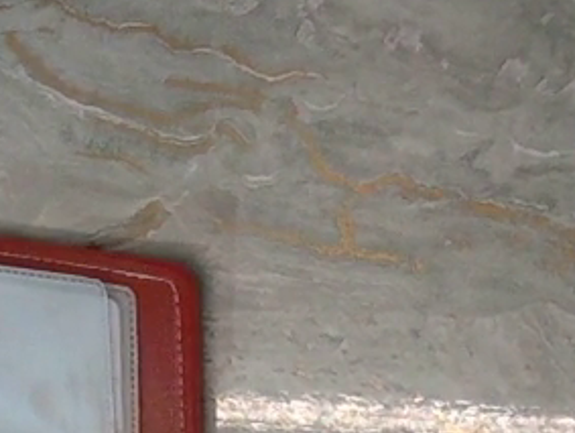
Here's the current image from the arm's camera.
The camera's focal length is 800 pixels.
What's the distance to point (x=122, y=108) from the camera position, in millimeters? 182 mm
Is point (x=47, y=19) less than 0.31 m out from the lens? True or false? true
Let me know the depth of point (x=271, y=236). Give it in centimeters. 17.7 cm
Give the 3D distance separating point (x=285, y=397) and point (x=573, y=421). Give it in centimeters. 6.6 cm
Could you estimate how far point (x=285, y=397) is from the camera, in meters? 0.185 m
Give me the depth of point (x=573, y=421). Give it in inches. 6.4 in
